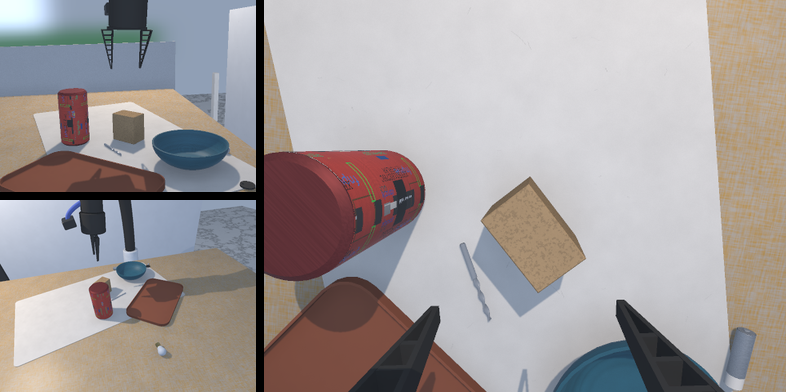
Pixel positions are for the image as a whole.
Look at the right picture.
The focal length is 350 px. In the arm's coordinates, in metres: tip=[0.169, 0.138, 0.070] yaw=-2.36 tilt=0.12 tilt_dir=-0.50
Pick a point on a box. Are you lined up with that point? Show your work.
Box: pixel (533, 235)
Spot straight below the gripper: (531, 237)
Gap right in the picture ~ 0.002 m
Gap up in the picture ~ 0.001 m
Picture right, in the arm's axes = (cos(yaw), sin(yaw)) = (cos(-2.36), sin(-2.36)) = (-0.710, -0.704)
Picture up, in the arm's axes = (-sin(yaw), cos(yaw)) = (0.704, -0.710)
Move = gap right * picture right + gap up * picture up = 0.002 * (-0.710, -0.704) + 0.001 * (0.704, -0.710) = (-0.001, -0.002) m
Goal = tip + move = (0.169, 0.138) + (-0.001, -0.002) = (0.168, 0.136) m
Distance to move = sqrt((-0.001)**2 + (-0.002)**2) = 0.002 m
Lined up (within 0.02 m)? 0.002 < 0.02, so yes
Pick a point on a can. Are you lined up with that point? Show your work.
Can: pixel (333, 207)
Spot straight below the gripper: (531, 237)
Gap right in the picture ~ -0.094 m
Gap up in the picture ~ 0.031 m
Picture right, in the arm's axes = (cos(yaw), sin(yaw)) = (cos(-2.36), sin(-2.36)) = (-0.710, -0.704)
Picture up, in the arm's axes = (-sin(yaw), cos(yaw)) = (0.704, -0.710)
Move = gap right * picture right + gap up * picture up = -0.094 * (-0.710, -0.704) + 0.031 * (0.704, -0.710) = (0.089, 0.044) m
Goal = tip + move = (0.169, 0.138) + (0.089, 0.044) = (0.258, 0.182) m
Distance to move = sqrt(0.089**2 + 0.044**2) = 0.099 m
Lined up (within 0.02 m)? 0.099 >= 0.02, so no
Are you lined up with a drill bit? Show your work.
Drill bit: pixel (474, 278)
Spot straight below the gripper: (531, 237)
Gap right in the picture ~ -0.049 m
Gap up in the picture ~ -0.050 m
Picture right, in the arm's axes = (cos(yaw), sin(yaw)) = (cos(-2.36), sin(-2.36)) = (-0.710, -0.704)
Picture up, in the arm's axes = (-sin(yaw), cos(yaw)) = (0.704, -0.710)
Move = gap right * picture right + gap up * picture up = -0.049 * (-0.710, -0.704) + (-0.050) * (0.704, -0.710) = (0.000, 0.070) m
Goal = tip + move = (0.169, 0.138) + (0.000, 0.070) = (0.169, 0.208) m
Distance to move = sqrt(0.000**2 + 0.070**2) = 0.070 m
Lined up (within 0.02 m)? 0.070 >= 0.02, so no
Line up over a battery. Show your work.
Battery: pixel (740, 358)
Spot straight below the gripper: (531, 237)
Gap right in the picture ~ 0.169 m
Gap up in the picture ~ -0.120 m
Picture right, in the arm's axes = (cos(yaw), sin(yaw)) = (cos(-2.36), sin(-2.36)) = (-0.710, -0.704)
Picture up, in the arm's axes = (-sin(yaw), cos(yaw)) = (0.704, -0.710)
Move = gap right * picture right + gap up * picture up = 0.169 * (-0.710, -0.704) + (-0.120) * (0.704, -0.710) = (-0.204, -0.034) m
Goal = tip + move = (0.169, 0.138) + (-0.204, -0.034) = (-0.035, 0.104) m
Distance to move = sqrt((-0.204)**2 + (-0.034)**2) = 0.207 m
Already lined up (within 0.02 m)? 0.207 >= 0.02, so no
